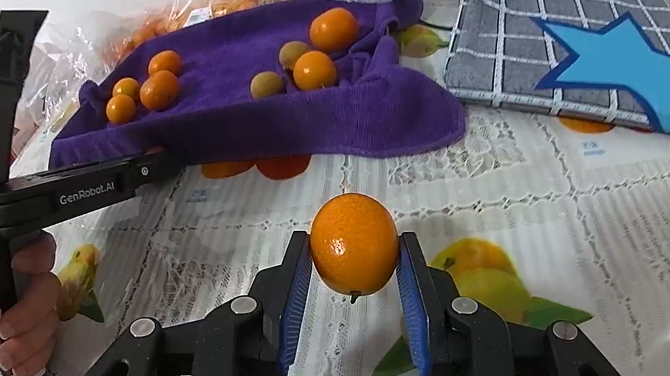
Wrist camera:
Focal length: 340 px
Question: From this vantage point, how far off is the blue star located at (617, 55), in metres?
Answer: 0.191 m

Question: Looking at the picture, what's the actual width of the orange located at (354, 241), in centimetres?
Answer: 2.9 cm

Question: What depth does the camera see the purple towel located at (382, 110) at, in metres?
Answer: 0.184 m

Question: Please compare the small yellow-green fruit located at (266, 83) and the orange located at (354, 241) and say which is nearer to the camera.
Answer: the orange

